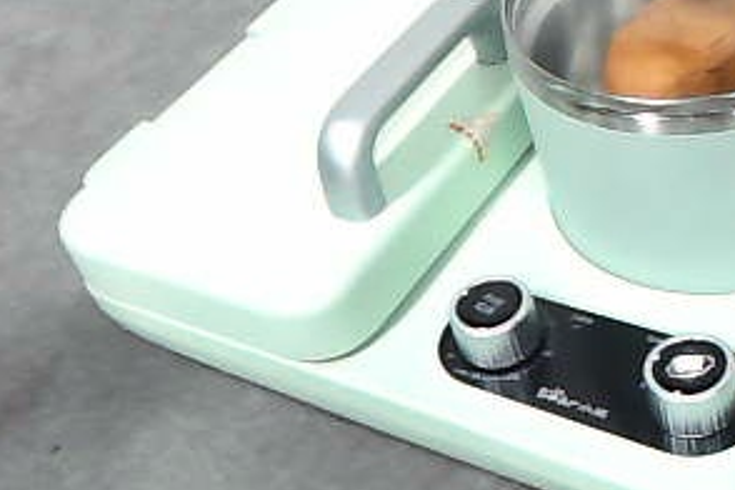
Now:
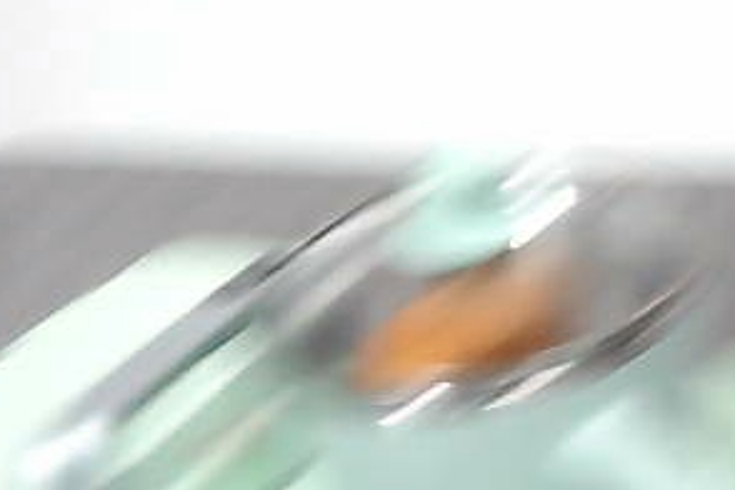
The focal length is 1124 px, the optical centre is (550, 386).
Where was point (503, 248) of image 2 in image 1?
out of view
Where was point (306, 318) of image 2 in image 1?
[539, 28]
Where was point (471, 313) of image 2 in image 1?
[698, 30]
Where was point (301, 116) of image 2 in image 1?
out of view
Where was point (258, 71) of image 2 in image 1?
out of view
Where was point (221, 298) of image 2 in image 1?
[452, 1]
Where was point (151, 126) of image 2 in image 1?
out of view
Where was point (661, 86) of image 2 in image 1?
out of view
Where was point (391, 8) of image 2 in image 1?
out of view
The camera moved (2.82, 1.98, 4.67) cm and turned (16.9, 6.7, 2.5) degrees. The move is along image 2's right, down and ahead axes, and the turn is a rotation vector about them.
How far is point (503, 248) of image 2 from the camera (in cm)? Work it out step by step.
Match in image 1: out of view, so can't triangulate
Depth ≈ 38.6 cm
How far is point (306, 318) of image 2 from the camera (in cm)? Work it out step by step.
Match in image 1: (539, 28)
Lens distortion: small
Without the rotation = (539, 28) rotated by (-16.9, -6.7, -2.5) degrees = (402, 373)
Shift in x = 402 − 306 = 96 px
Pixels from centre = 402 − 550 = -148 px
Depth = (focal length × move right − pixels from centre × move ahead) / shift = (1124 × 2.82 − (-148) × 4.67) / 96 = (3169.68 − (-691.16)) / 96 = 3860.84 / 96 = 40.2 cm
